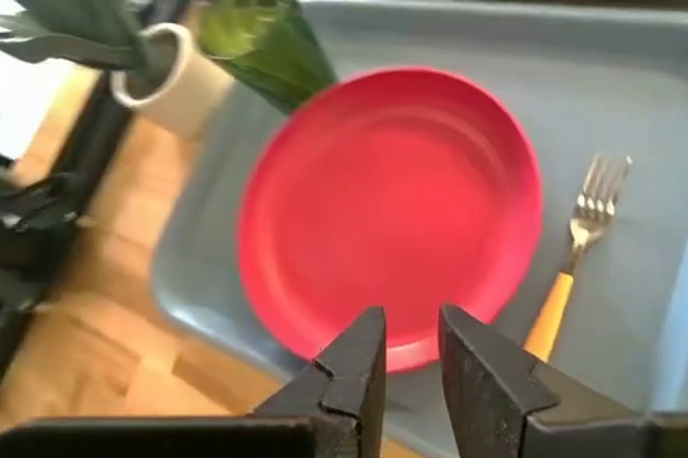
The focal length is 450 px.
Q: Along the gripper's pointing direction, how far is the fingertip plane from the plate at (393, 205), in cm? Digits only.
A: 26.9
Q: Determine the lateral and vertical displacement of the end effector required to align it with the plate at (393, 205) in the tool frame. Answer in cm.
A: 0.4 to the right and 4.3 down
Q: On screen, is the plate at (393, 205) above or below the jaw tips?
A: above
